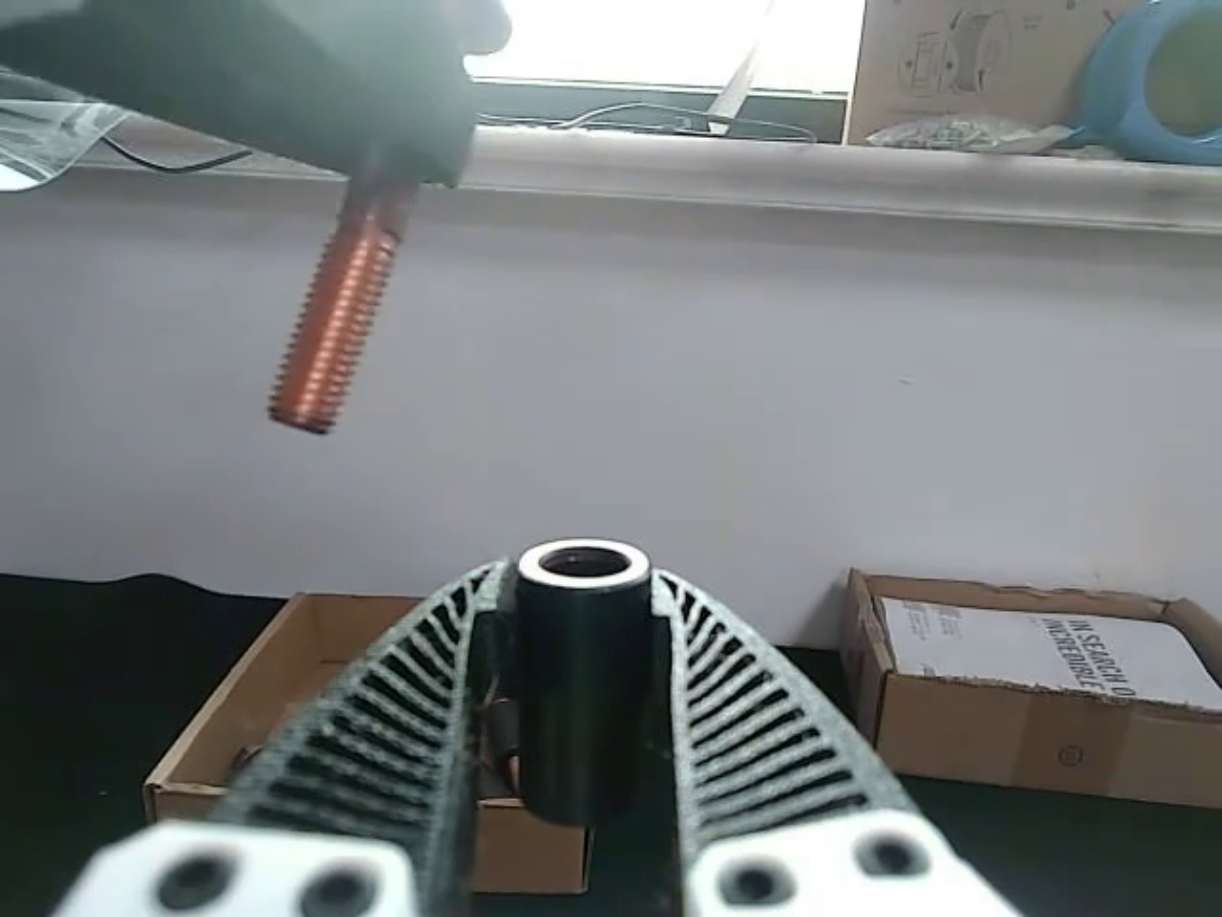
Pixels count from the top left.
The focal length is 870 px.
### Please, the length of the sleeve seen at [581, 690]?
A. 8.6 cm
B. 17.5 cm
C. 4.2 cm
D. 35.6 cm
C.

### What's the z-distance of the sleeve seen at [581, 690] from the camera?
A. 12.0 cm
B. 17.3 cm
A.

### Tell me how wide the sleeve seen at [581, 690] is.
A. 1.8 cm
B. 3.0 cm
A.

